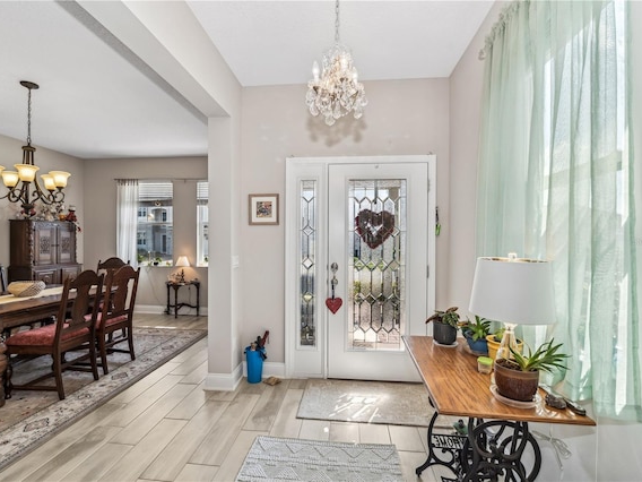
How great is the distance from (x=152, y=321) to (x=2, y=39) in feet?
13.7

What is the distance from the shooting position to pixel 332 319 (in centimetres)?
313

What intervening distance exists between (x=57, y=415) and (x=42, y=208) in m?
4.02

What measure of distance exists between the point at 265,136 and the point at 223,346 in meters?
2.09

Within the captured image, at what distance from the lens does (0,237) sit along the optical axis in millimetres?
4544

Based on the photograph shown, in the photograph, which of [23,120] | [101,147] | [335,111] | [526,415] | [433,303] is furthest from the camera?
[101,147]

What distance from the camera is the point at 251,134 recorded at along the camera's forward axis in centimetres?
318

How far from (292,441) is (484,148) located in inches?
90.8

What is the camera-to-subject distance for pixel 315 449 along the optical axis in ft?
6.86

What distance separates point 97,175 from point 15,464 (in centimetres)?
545

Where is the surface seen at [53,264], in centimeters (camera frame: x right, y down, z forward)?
(-429, 37, 491)

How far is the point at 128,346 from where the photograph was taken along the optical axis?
399 centimetres

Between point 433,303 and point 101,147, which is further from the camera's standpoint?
point 101,147

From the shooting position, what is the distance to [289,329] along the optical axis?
3.12m

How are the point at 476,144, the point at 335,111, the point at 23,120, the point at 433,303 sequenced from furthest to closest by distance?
the point at 23,120 > the point at 433,303 > the point at 476,144 > the point at 335,111

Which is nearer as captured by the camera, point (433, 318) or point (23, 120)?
point (433, 318)

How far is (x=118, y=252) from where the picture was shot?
5896 mm

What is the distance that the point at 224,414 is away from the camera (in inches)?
97.8

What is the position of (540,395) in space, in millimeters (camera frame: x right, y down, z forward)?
(921, 648, 1356)

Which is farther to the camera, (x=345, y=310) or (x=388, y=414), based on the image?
(x=345, y=310)

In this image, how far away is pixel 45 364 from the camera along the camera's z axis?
11.3ft

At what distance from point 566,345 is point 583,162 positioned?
699mm

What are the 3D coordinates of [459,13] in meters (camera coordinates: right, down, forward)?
(0.95, -1.58, 2.22)
